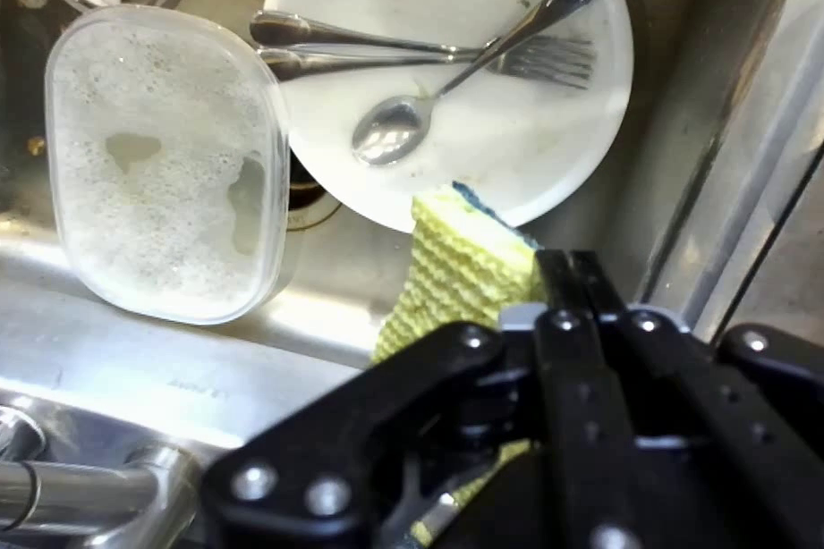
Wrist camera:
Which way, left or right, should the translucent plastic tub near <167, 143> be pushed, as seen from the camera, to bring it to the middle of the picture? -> right
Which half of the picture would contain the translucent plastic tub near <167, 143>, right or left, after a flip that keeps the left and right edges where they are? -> left
